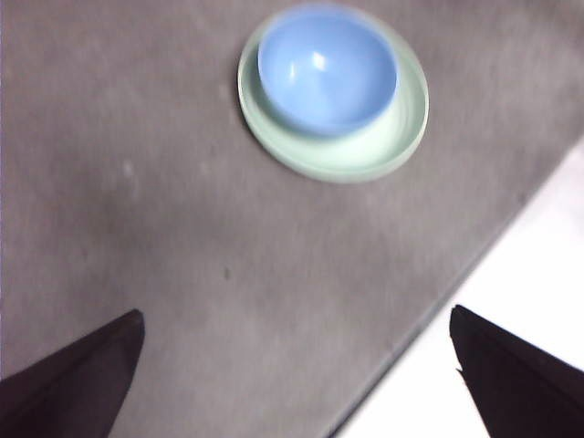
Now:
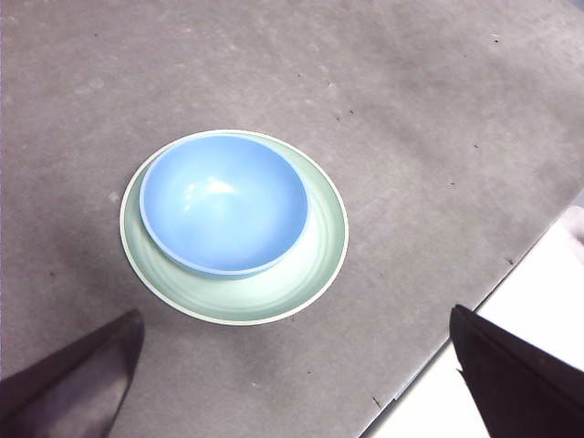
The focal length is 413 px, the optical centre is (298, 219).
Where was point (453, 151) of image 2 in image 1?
[467, 78]
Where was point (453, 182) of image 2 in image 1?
[465, 115]
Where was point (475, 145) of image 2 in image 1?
[492, 66]
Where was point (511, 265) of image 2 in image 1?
[522, 200]
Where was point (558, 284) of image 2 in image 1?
[570, 216]
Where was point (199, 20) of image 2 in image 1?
out of view
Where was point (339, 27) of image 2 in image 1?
out of view
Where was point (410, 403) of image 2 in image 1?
[417, 342]
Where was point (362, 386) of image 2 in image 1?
[372, 330]
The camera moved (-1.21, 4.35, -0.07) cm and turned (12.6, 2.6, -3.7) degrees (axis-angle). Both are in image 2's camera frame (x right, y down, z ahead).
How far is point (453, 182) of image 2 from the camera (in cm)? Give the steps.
In image 1: (465, 115)
Lens distortion: small
Without the rotation = (465, 115) rotated by (-12.6, -2.6, 3.7) degrees = (443, 219)
Shift in y = 219 − 182 = 37 px
Pixels from centre = 219 − 219 = 0 px
Depth = (focal length × move down − pixels from centre × move ahead) / shift = (413 × 4.35 − 0 × (-0.07)) / 37 = (1796.55 − 0) / 37 = 1796.55 / 37 = 48.6 cm
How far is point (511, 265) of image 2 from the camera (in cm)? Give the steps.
In image 1: (522, 200)
Lens distortion: small
Without the rotation = (522, 200) rotated by (-12.6, -2.6, 3.7) degrees = (500, 305)
Shift in y = 305 − 265 = 40 px
Pixels from centre = 305 − 219 = 86 px
Depth = (focal length × move down − pixels from centre × move ahead) / shift = (413 × 4.35 − 86 × (-0.07)) / 40 = (1796.55 − (-6.02)) / 40 = 1802.57 / 40 = 45.1 cm
